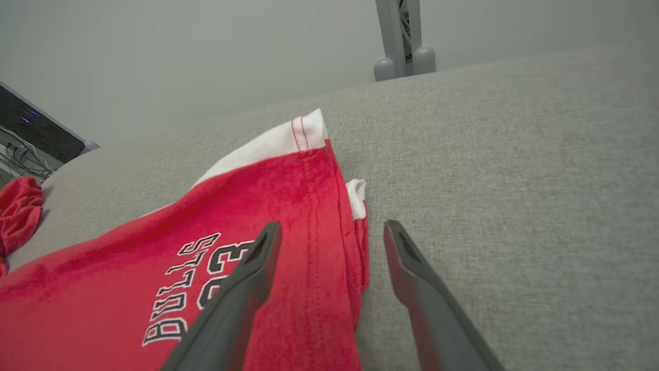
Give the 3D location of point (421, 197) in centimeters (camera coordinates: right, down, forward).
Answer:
(5.2, -0.4, 14.2)

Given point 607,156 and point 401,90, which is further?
point 401,90

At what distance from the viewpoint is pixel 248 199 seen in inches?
5.65

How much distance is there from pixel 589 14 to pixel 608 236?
466mm

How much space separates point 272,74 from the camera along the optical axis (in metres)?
0.516

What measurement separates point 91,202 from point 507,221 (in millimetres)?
395

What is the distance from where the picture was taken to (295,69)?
49.9cm

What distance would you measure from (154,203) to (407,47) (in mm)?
458

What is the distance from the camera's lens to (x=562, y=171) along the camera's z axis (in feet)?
0.411

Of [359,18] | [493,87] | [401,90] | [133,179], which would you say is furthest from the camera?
[359,18]

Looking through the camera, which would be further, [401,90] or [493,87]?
[401,90]

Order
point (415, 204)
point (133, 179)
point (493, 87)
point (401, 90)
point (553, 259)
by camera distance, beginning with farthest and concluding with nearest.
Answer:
point (133, 179) → point (401, 90) → point (493, 87) → point (415, 204) → point (553, 259)

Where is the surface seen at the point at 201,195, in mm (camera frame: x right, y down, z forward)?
(-71, -6, 140)

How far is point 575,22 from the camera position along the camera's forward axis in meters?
0.361

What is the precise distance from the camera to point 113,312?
0.429 feet

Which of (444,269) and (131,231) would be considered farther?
(131,231)

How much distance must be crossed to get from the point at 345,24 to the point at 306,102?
261 millimetres

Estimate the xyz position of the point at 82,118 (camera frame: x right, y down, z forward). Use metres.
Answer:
(-0.706, -0.248, 0.697)

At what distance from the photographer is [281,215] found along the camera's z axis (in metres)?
0.139

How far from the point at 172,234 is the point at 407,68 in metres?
0.486

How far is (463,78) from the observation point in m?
0.196

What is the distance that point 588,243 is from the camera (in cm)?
10.5

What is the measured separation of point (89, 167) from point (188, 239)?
358 mm
